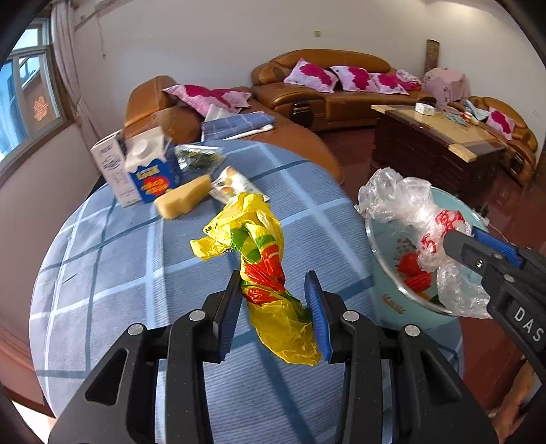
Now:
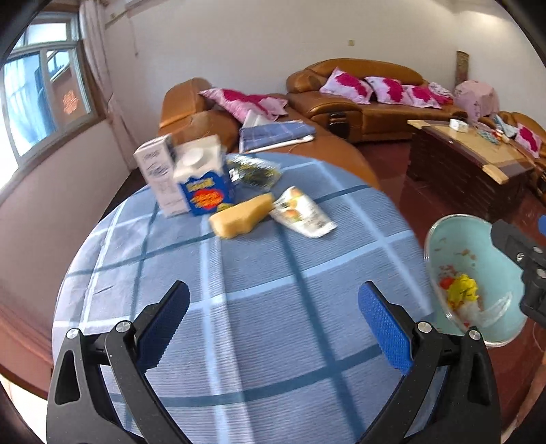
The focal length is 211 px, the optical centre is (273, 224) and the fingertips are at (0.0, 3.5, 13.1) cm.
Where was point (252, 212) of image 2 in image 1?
[190, 192]
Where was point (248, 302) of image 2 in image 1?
[184, 273]
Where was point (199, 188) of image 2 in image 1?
[147, 175]
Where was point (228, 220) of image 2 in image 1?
[169, 201]
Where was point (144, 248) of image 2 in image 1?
[103, 236]
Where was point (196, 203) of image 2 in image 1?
[146, 190]
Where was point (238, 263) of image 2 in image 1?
[178, 239]
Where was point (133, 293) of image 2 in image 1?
[93, 277]
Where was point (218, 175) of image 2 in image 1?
[162, 162]
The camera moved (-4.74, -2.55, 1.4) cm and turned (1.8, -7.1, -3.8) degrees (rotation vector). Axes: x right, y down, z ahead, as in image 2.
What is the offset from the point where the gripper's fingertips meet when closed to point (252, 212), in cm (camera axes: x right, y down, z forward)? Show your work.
Same point in image 1: (190, 192)
Lens distortion: too large to triangulate
Depth by eye ~ 26.3 cm
Right of the camera = (x - centre x) * depth / focal length = (252 - 273) * 26.3 / 211 = -2.6 cm
Down from the camera = (y - centre y) * depth / focal length = (212 - 224) * 26.3 / 211 = -1.5 cm
Offset = (right, down, depth) - fingertips = (-2.6, -1.5, 26.3) - (0.0, 3.5, 13.1) = (-2.6, -5.0, 13.2) cm
Is that point where the fingertips would close? no
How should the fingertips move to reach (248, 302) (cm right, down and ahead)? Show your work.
Same point in image 1: (184, 273)
Lens distortion: too large to triangulate
Depth by eye ~ 20.0 cm
Right of the camera ~ -2.4 cm
Down from the camera ~ 7.8 cm
Offset = (right, down, depth) - fingertips = (-2.4, 7.8, 20.0) - (0.0, 3.5, 13.1) = (-2.4, 4.3, 6.9) cm
Is that point where the fingertips would close? no
